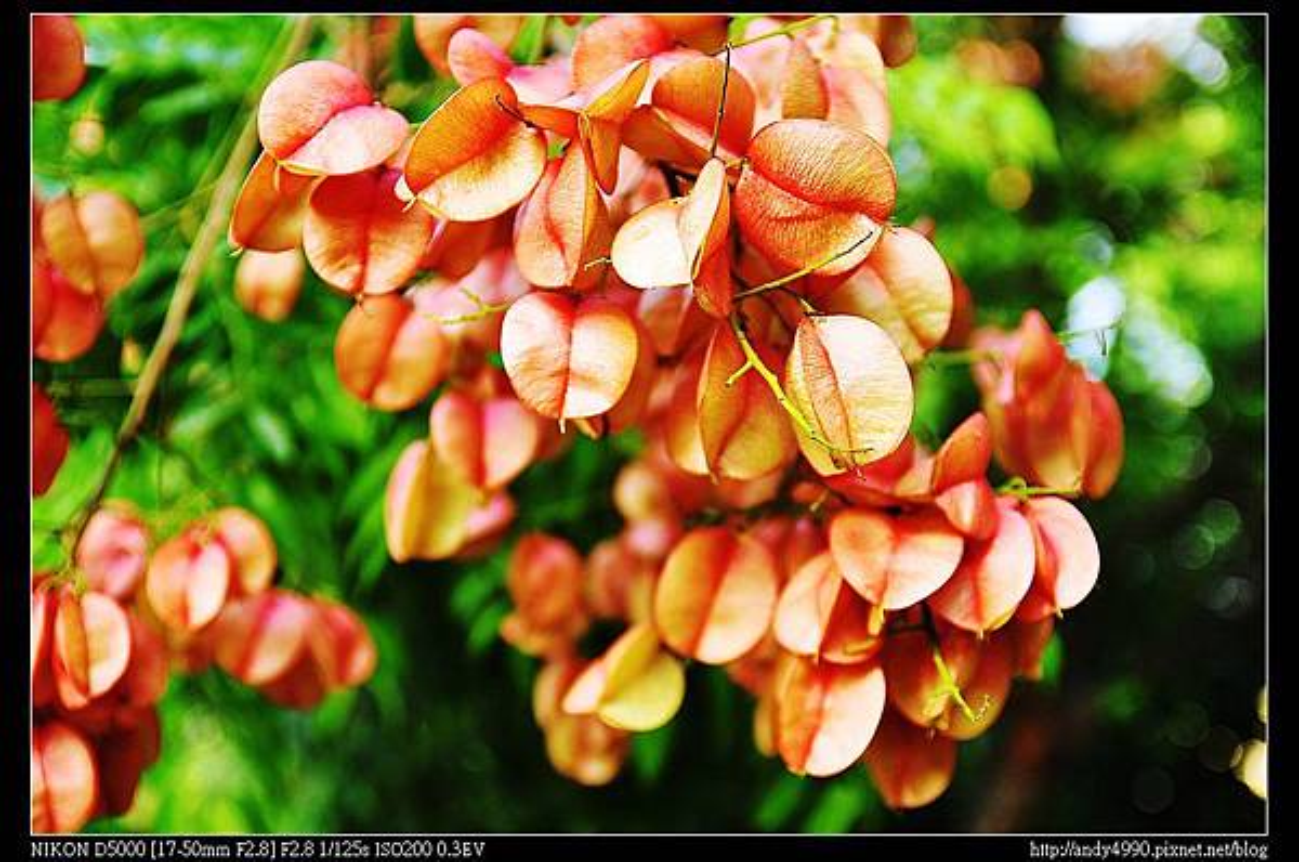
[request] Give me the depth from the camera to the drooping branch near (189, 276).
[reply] 71.5 cm
